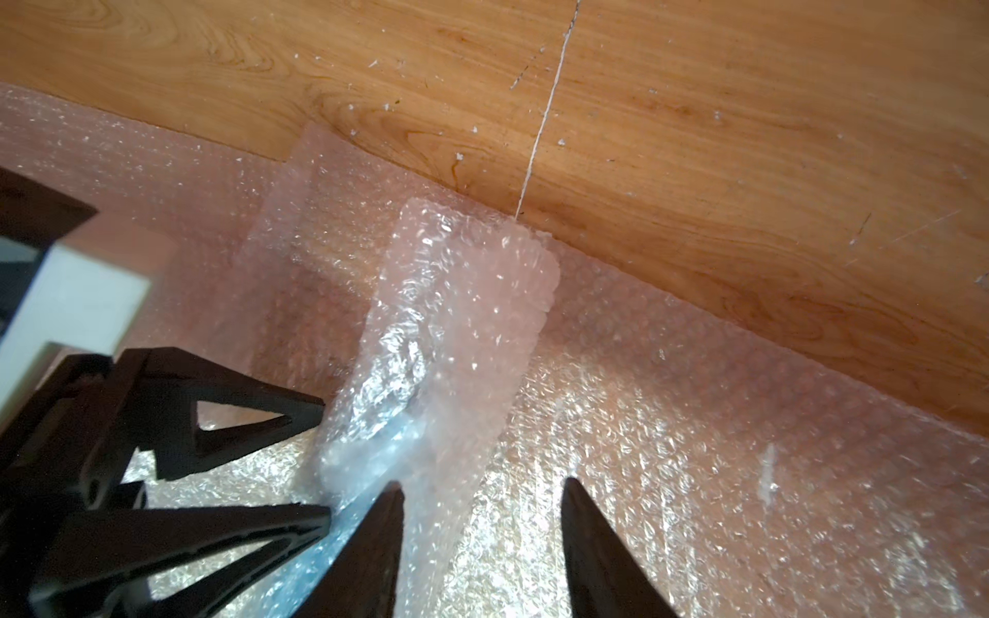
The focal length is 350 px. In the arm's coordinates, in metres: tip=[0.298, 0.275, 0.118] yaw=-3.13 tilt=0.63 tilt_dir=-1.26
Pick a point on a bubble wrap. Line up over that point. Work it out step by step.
Bubble wrap: at (788, 496)
Spot straight below the gripper: (523, 424)
Error right in the picture: about 0.126 m
Error up in the picture: about -0.026 m
Picture right, in the arm's axes = (cos(yaw), sin(yaw)) = (cos(-3.13), sin(-3.13)) = (-1.000, -0.012)
Picture up, in the arm's axes = (-sin(yaw), cos(yaw)) = (0.012, -1.000)
Move = error right * picture right + error up * picture up = 0.126 * (-1.000, -0.012) + (-0.026) * (0.012, -1.000) = (-0.126, 0.024) m
Target = tip + move = (0.298, 0.275) + (-0.126, 0.024) = (0.172, 0.299) m
Length of the move = sqrt((-0.126)^2 + 0.024^2) = 0.128 m
Lined up already (within 0.02 m)? 0.128 >= 0.02, so no
